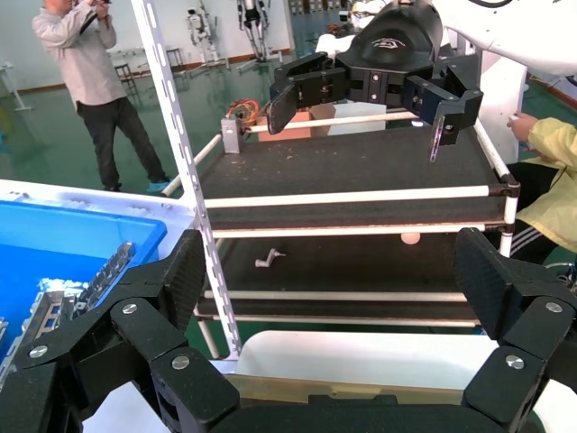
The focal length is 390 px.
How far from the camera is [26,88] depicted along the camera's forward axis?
5.78 meters

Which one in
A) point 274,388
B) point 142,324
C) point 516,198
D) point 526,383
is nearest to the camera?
point 526,383

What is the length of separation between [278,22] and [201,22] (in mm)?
1159

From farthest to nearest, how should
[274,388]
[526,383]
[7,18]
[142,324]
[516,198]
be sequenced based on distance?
1. [7,18]
2. [516,198]
3. [274,388]
4. [142,324]
5. [526,383]

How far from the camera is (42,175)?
3770 mm

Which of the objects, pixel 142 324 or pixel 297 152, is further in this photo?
pixel 297 152

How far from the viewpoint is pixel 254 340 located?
0.79m

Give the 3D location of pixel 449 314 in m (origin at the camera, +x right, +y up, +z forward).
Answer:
(0.554, -0.336, 1.317)

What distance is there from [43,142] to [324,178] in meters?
4.21

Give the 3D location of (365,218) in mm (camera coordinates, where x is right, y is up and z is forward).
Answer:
(227, -7, 1141)

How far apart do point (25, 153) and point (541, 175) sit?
463.4 centimetres

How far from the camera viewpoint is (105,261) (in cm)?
57.1

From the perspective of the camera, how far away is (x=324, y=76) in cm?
30.3

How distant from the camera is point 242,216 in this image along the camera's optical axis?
1213mm

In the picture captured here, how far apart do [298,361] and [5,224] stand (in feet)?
1.73

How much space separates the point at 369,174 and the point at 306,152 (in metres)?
0.37

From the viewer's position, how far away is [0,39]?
17.793 feet

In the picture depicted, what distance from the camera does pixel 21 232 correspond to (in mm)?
590

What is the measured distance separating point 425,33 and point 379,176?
39.08 inches

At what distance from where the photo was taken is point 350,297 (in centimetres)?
136.2

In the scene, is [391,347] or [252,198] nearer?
[391,347]

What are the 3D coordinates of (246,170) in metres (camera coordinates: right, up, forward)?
(-0.156, 0.172, 1.498)
